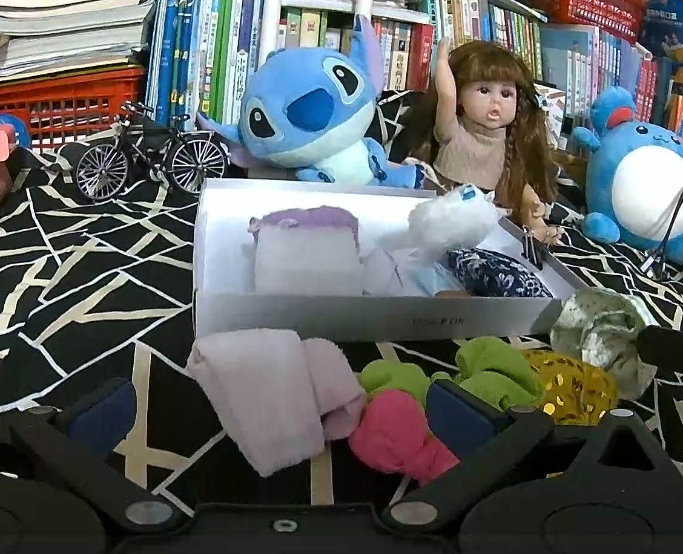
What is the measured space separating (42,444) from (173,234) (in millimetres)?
336

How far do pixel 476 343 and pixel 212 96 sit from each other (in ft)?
1.47

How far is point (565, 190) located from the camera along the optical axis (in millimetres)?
628

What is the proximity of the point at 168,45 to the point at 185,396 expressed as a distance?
42.4 cm

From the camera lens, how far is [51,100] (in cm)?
41.7

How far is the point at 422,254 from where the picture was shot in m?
0.35

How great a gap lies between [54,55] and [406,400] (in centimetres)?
49.5

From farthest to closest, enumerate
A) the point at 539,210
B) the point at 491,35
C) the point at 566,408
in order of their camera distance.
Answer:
1. the point at 491,35
2. the point at 539,210
3. the point at 566,408

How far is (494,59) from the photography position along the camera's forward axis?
0.46 metres

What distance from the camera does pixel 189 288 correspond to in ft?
1.01

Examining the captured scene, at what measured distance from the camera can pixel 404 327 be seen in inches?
11.23

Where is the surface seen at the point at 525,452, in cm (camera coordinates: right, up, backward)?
(3.6, -3.3, -7.6)

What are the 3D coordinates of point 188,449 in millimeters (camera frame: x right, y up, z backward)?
(-68, -80, -188)

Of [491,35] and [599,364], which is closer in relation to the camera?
[599,364]

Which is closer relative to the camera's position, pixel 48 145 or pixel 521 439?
pixel 521 439

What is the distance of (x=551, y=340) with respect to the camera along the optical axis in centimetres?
29.7

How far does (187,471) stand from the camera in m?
0.18

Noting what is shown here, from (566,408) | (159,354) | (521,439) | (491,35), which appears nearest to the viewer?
(521,439)

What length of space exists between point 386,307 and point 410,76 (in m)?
0.42

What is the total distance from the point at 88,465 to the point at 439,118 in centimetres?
53.4

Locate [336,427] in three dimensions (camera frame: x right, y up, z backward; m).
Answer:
(-0.001, -0.062, -0.180)

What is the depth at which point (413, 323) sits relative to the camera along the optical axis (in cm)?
28.6
